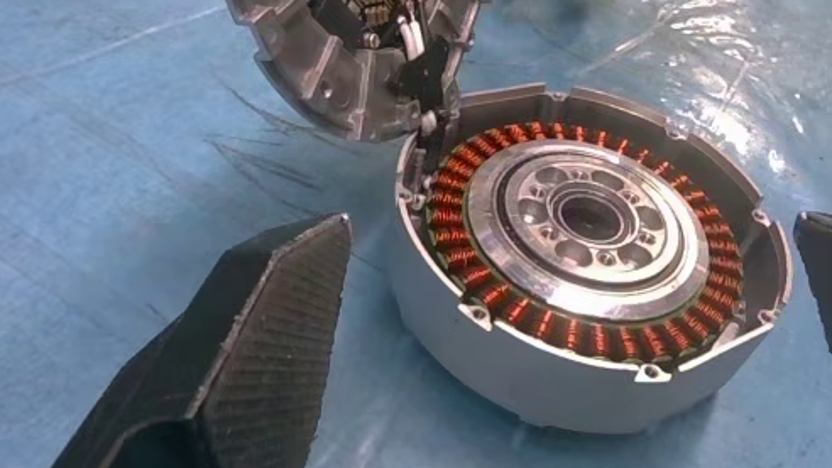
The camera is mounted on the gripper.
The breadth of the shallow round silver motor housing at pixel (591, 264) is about 0.083 m.
